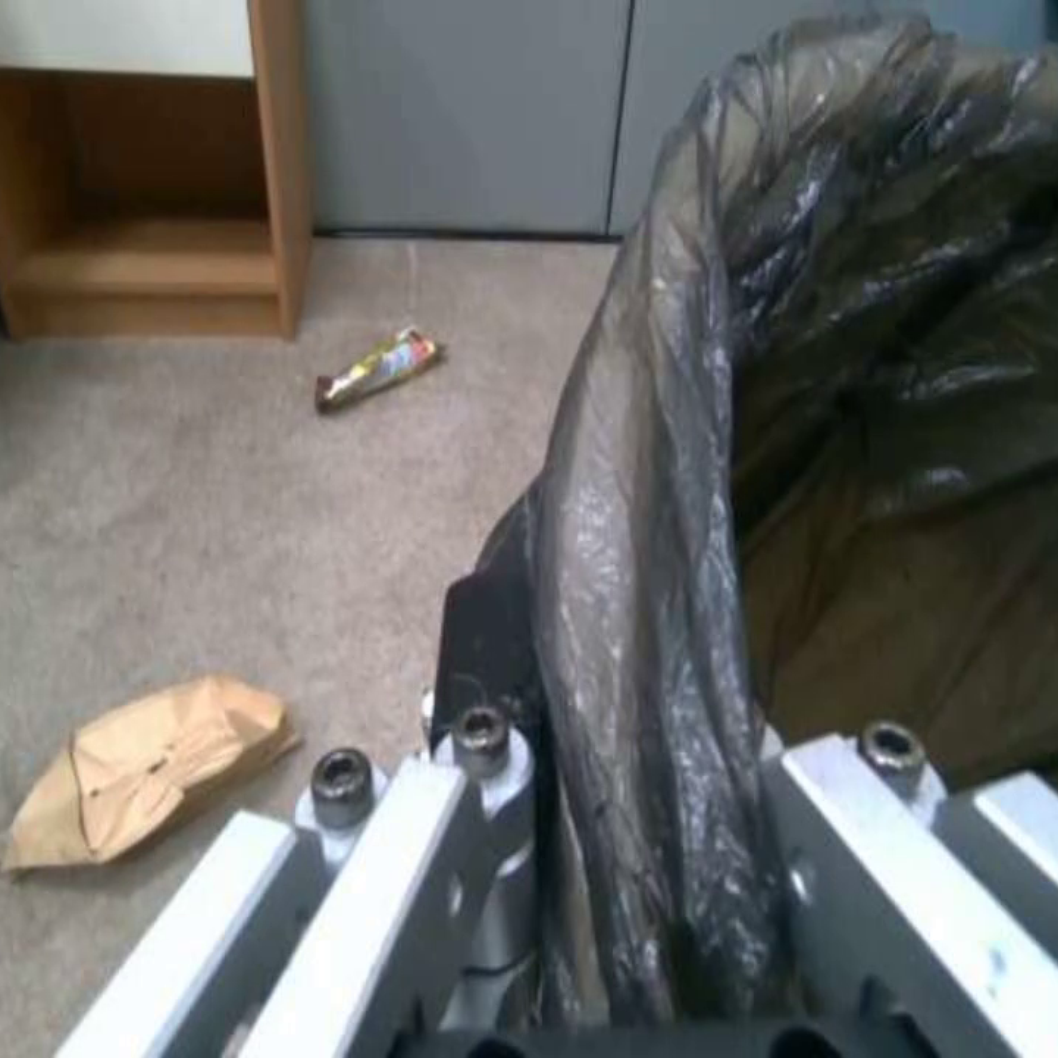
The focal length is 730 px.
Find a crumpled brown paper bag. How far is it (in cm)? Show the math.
Position in the image: (147, 767)
Endpoints: (100, 716), (170, 825)
Size in pixels = sqrt((170 - 100)^2 + (825 - 716)^2) = 130 px
True size: about 9.2 cm
Distance from the camera = focal length * true size / size in pixels = 730 * 9.2 / 130 = 51.7 cm
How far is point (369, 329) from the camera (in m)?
1.06
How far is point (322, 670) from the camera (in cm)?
65.8
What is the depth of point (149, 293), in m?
0.98
